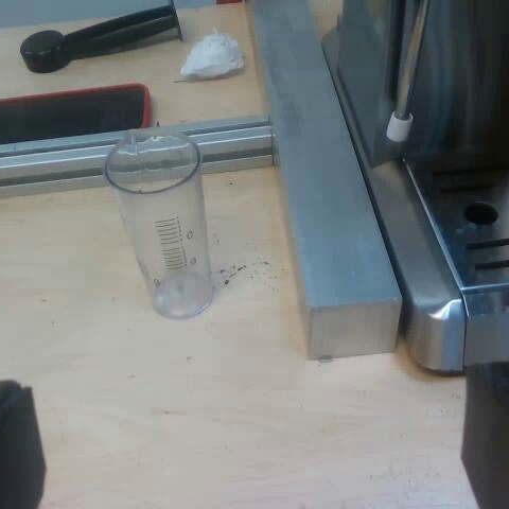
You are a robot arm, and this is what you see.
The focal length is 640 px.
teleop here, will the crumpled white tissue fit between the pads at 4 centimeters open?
Nope
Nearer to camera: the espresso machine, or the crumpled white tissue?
Measured from the camera, the closer of the espresso machine and the crumpled white tissue is the espresso machine.
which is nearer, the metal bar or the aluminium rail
Weighing the metal bar against the aluminium rail for camera distance, the nearer is the metal bar.
